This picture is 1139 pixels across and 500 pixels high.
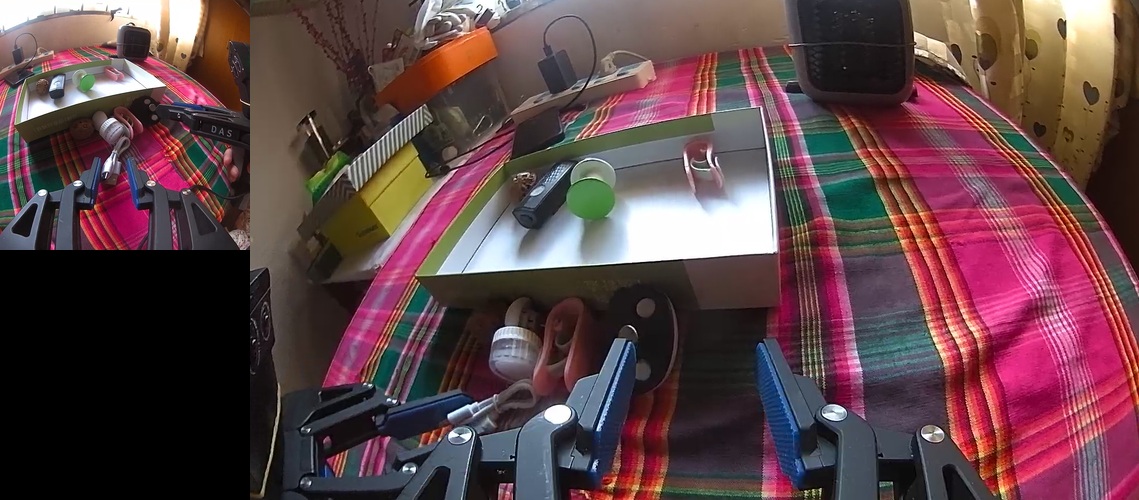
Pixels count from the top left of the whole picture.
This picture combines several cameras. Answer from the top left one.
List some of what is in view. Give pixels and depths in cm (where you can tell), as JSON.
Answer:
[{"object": "plaid worktop", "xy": [17, 163], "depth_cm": 9.7}, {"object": "white USB cable", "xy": [114, 163]}, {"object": "green box", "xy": [83, 111], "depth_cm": 13.9}]

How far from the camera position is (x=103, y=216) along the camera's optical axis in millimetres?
87

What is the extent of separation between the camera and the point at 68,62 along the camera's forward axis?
12.18 inches

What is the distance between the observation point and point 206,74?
2.579ft

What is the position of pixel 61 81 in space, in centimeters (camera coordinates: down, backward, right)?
(-8.0, -18.3, -11.2)

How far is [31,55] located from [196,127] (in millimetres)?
680

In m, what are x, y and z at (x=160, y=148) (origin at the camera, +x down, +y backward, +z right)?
(0.031, -0.150, 0.048)

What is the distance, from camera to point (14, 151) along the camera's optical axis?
0.11 meters

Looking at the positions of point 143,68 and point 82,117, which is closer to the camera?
point 82,117

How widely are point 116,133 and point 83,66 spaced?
0.627 ft

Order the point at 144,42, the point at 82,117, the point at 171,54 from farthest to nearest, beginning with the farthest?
1. the point at 171,54
2. the point at 144,42
3. the point at 82,117

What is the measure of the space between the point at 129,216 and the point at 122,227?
0.046 feet

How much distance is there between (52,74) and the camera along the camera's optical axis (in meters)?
0.20

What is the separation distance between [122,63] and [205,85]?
92.8 cm

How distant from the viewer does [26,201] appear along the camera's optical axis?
0.241ft

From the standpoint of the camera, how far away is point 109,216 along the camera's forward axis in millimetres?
88

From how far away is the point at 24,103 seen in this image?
140 mm

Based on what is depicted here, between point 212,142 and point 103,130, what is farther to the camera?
point 212,142
